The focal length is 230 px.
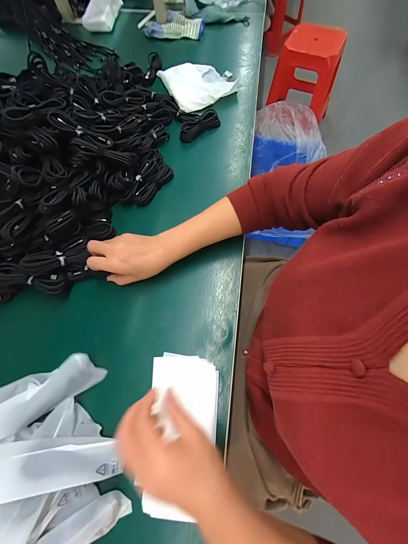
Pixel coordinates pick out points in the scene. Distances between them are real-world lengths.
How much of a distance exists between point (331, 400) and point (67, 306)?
0.43 m

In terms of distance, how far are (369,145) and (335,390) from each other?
232 millimetres

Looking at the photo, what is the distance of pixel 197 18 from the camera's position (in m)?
0.70

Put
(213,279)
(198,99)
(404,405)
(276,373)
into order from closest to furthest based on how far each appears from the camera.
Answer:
(404,405)
(276,373)
(213,279)
(198,99)

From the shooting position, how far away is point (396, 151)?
0.638 ft

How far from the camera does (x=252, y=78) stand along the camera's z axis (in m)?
0.67

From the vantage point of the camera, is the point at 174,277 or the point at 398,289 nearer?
the point at 398,289

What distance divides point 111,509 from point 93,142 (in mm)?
548

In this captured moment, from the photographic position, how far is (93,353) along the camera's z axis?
0.38 metres

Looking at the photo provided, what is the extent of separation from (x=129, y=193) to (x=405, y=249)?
442 millimetres

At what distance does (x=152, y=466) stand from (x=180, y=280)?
253 mm

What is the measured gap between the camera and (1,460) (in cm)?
27.3

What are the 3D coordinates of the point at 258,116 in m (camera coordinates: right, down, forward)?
(0.321, -0.910, 1.319)

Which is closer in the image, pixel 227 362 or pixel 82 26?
pixel 227 362

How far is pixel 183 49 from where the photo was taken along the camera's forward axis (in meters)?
0.75

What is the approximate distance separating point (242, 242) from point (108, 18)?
2.853 feet

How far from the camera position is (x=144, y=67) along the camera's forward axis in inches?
31.03

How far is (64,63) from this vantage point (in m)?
0.69

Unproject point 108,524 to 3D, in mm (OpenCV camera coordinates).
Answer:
(-109, 289, 287)

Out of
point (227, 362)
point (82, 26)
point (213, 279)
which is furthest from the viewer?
point (82, 26)

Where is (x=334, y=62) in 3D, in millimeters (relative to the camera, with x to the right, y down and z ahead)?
(833, -1346, 1417)

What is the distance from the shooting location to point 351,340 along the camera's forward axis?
0.631 feet

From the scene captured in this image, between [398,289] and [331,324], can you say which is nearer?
[398,289]
